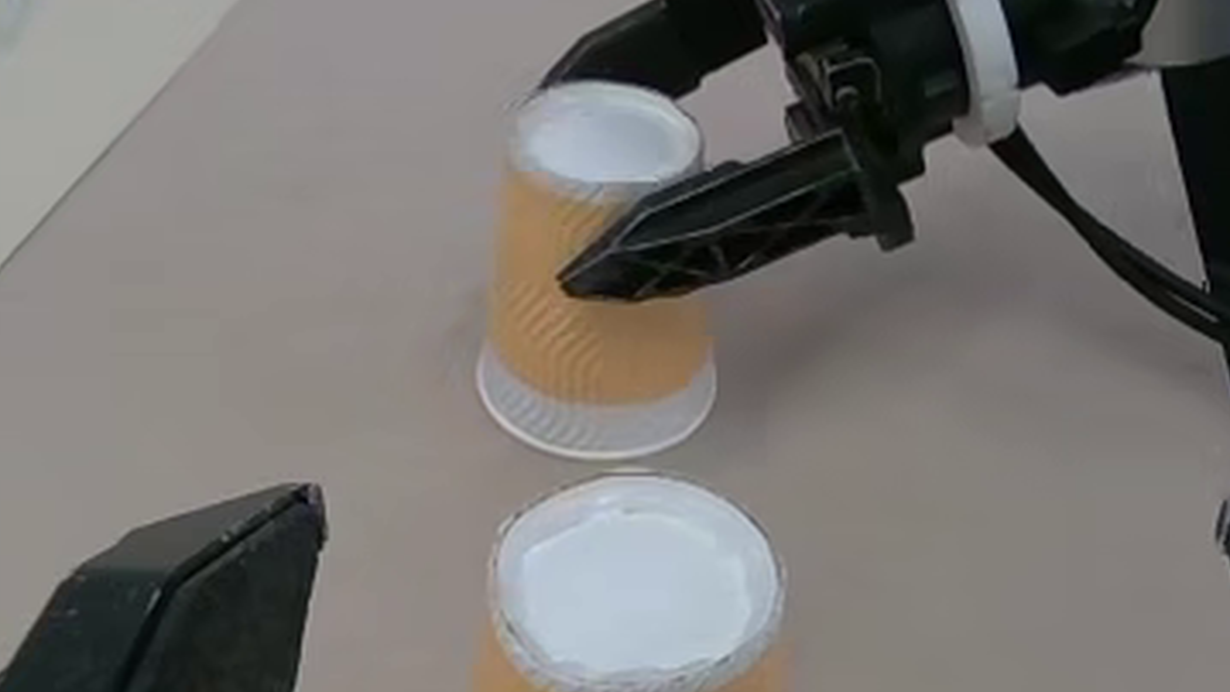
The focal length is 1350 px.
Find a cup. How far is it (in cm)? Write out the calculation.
Position in the image: (584, 378)
Endpoints: (596, 83), (596, 457)
Apparent size = 457 − 83 = 374 px
Actual size ≈ 10.0 cm
Distance from the camera = focal length × actual size / apparent size = 1350 × 10.0 / 374 = 36.1 cm
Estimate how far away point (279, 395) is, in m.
0.385
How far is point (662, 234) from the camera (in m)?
0.325
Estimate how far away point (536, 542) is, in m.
0.235
